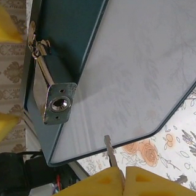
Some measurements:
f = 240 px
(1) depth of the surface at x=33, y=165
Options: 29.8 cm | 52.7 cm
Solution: 52.7 cm
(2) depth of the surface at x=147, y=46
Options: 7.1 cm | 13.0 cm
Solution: 13.0 cm
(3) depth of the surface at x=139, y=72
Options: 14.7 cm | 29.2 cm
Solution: 14.7 cm
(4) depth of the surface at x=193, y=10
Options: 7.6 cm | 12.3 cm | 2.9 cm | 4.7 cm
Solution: 12.3 cm
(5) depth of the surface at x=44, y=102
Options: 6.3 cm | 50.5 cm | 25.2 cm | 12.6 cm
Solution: 12.6 cm
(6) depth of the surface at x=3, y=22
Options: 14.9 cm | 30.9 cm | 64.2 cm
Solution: 14.9 cm
